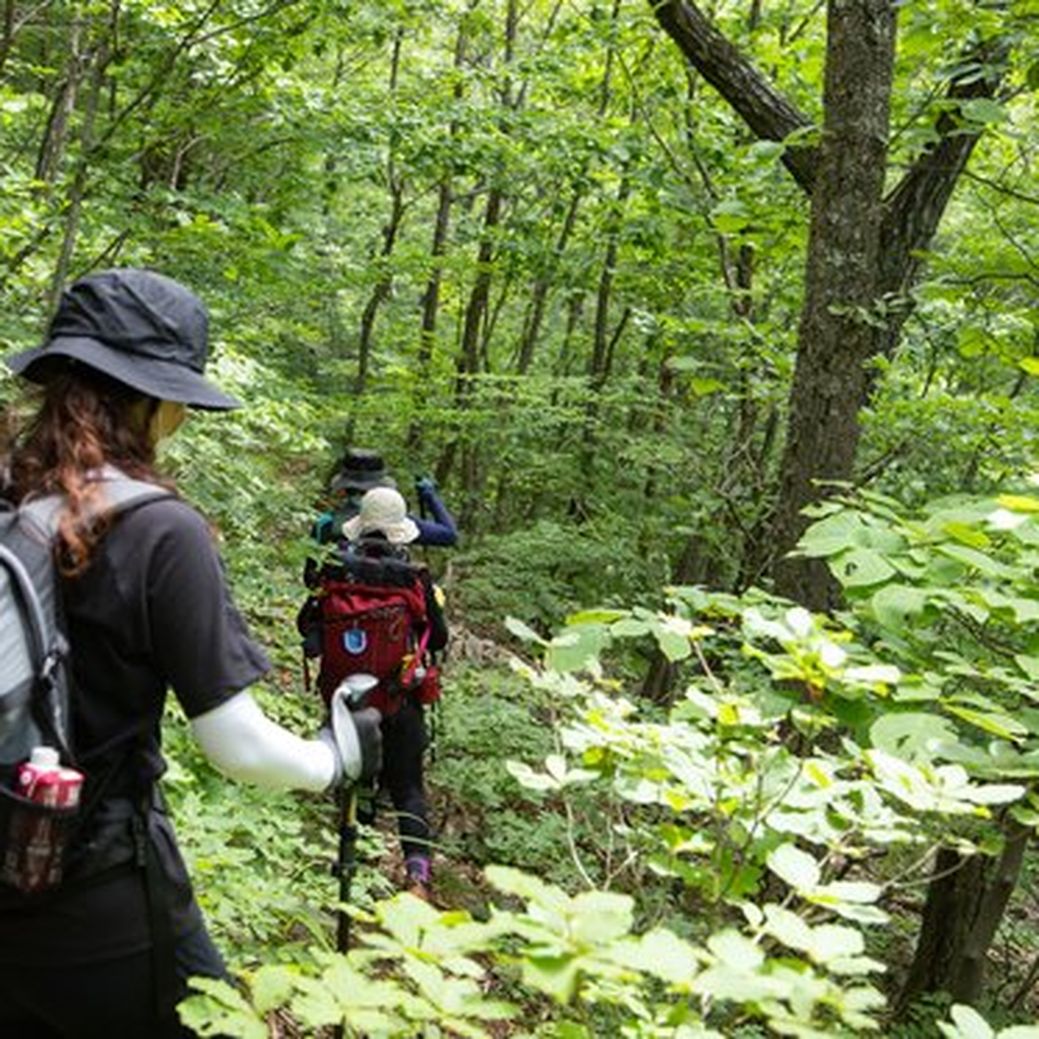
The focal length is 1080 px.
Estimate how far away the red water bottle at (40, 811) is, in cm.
168.9
